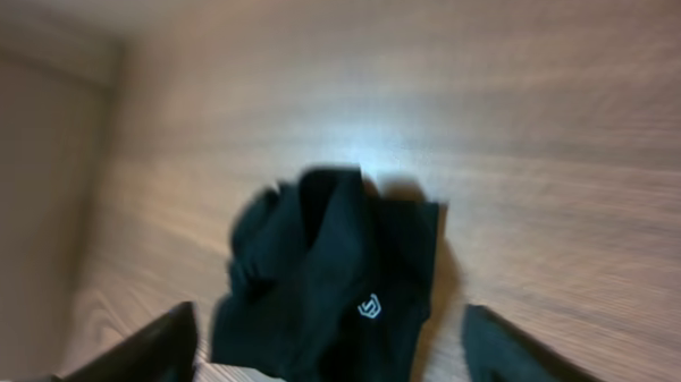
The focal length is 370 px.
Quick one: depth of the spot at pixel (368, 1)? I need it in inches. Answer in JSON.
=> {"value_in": 14.7}
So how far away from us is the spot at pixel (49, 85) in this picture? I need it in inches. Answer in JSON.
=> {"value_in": 30.6}
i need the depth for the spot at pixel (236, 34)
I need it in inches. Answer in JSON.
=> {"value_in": 20.7}
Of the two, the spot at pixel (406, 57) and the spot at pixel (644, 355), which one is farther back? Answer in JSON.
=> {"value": "spot at pixel (406, 57)"}
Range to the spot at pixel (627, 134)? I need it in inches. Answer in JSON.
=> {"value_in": 9.0}
